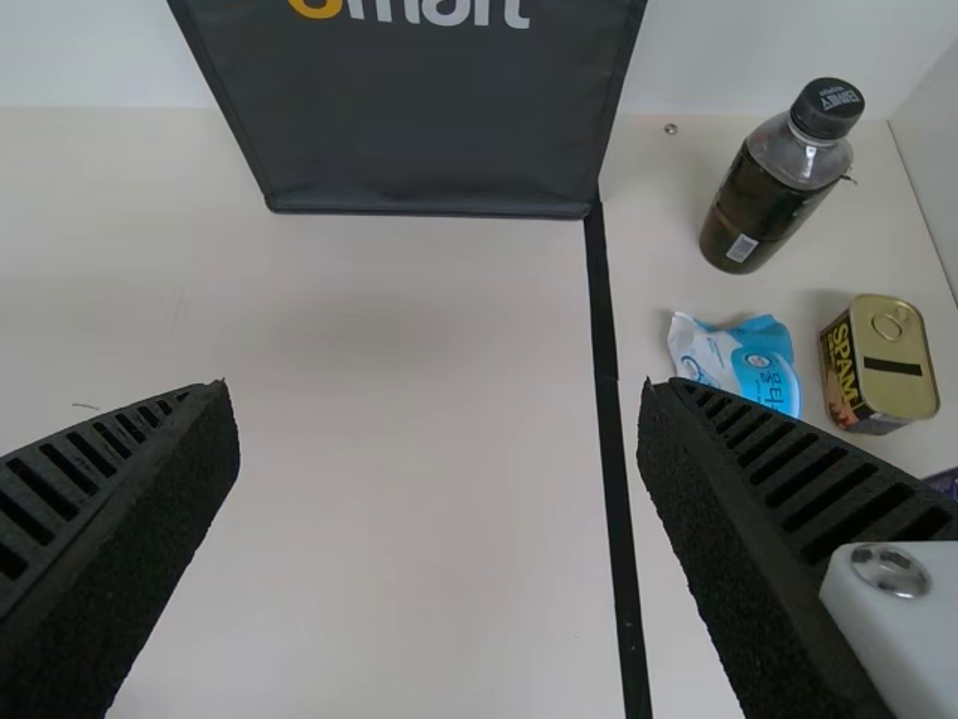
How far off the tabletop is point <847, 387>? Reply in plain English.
Measured up from the tabletop, point <847, 387> is at 2.8 cm.
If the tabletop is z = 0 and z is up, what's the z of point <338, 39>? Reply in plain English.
Relative to the tabletop, the height of point <338, 39> is 18.2 cm.
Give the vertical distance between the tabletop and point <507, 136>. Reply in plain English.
Measured up from the tabletop, point <507, 136> is at 9.8 cm.
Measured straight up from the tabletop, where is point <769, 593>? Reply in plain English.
Relative to the tabletop, the height of point <769, 593> is 36.7 cm.
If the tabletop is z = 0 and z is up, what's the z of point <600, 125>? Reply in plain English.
Point <600, 125> is 11.4 cm above the tabletop.
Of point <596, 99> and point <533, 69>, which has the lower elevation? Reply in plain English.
The one that's lower is point <596, 99>.
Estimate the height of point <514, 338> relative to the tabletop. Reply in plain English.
Relative to the tabletop, the height of point <514, 338> is 0.0 cm.
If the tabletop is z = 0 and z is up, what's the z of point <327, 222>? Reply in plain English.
Measured up from the tabletop, point <327, 222> is at 0.0 cm.
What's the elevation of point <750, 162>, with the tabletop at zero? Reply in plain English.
Point <750, 162> is 11.0 cm above the tabletop.
